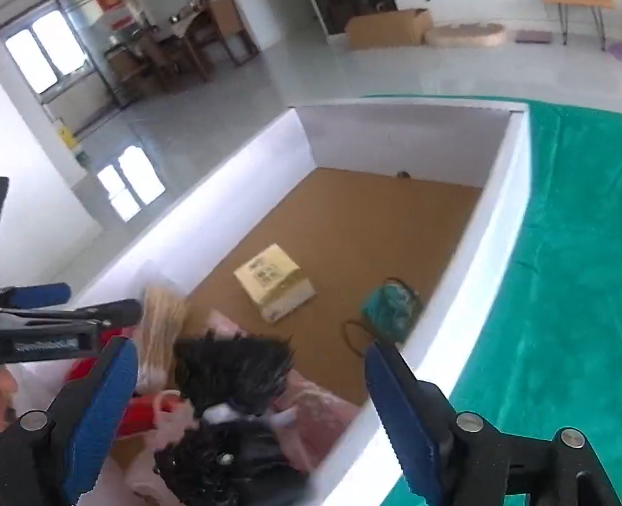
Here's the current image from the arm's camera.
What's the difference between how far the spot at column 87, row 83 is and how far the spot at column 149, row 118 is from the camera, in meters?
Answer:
The spot at column 87, row 83 is 0.65m farther back.
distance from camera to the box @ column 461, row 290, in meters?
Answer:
The box @ column 461, row 290 sits about 0.20m away.
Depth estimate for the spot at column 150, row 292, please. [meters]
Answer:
Estimated at 0.34m.
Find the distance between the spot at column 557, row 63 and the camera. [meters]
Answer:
1.66m or so.
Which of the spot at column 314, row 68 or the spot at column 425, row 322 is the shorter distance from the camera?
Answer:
I'd say the spot at column 425, row 322.
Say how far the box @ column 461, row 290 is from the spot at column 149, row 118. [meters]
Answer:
4.02m
